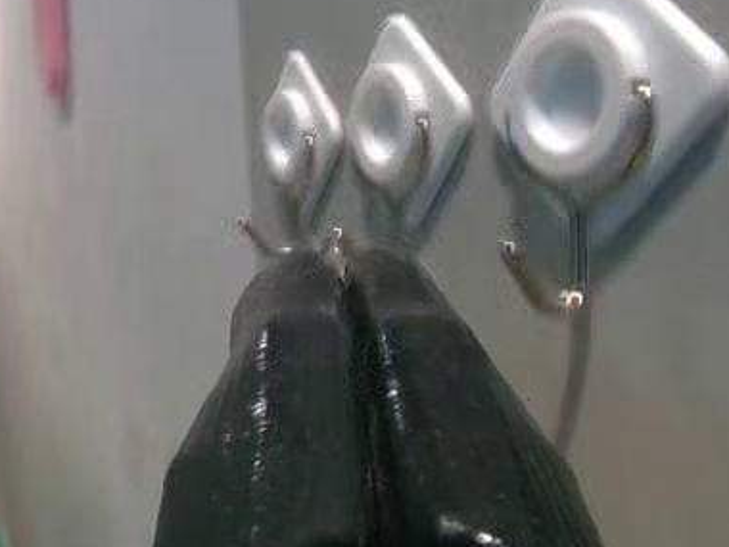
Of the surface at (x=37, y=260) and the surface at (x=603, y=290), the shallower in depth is the surface at (x=603, y=290).
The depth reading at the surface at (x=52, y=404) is 35 inches.
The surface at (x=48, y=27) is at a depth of 24 inches.
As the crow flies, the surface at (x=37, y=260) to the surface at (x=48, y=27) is 14 inches.
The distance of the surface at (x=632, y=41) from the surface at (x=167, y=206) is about 12 inches.
